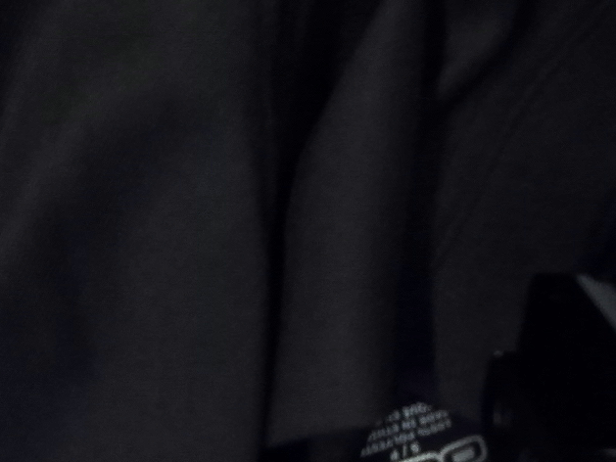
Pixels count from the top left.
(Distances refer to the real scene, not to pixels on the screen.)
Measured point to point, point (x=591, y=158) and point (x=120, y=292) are 3.7 inches apart.
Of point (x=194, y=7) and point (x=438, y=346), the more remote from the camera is point (x=438, y=346).
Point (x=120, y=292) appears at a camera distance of 7.7 inches.
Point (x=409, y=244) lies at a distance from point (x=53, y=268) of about 2.7 inches.
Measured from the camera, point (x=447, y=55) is 7.8 inches away.
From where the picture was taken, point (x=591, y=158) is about 8.3 inches away.
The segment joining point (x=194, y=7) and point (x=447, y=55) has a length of 1.9 inches.
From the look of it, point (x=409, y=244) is 8.1 inches from the camera.
